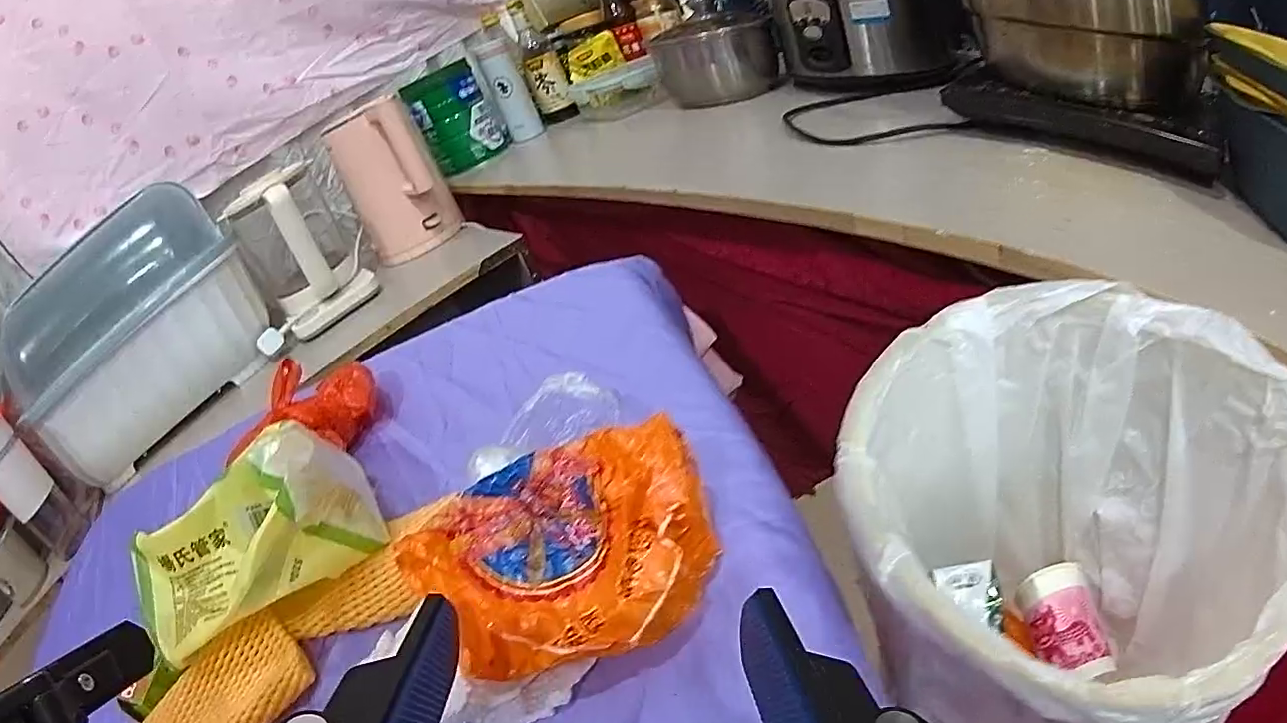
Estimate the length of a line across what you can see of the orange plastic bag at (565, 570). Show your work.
True size ≈ 8.8 cm
Edge pixels: (525, 456), (595, 655)
Size in the image = √((595 - 525)² + (655 - 456)²) = 211 px
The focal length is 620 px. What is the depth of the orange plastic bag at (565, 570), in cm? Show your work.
Distance from the camera = focal length · true size / size in the image = 620 · 8.8 / 211 = 25.9 cm
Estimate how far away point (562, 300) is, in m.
0.50
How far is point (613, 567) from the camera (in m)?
0.24
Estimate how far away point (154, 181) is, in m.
0.71
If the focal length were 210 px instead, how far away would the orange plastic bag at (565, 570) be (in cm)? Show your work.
Distance from the camera = focal length · true size / size in the image = 210 · 8.8 / 211 = 8.8 cm
